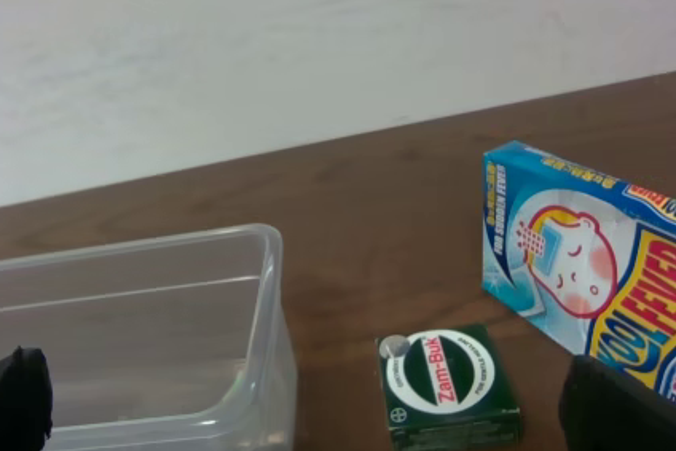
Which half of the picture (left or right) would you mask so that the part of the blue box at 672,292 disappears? right
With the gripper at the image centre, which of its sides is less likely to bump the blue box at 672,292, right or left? left
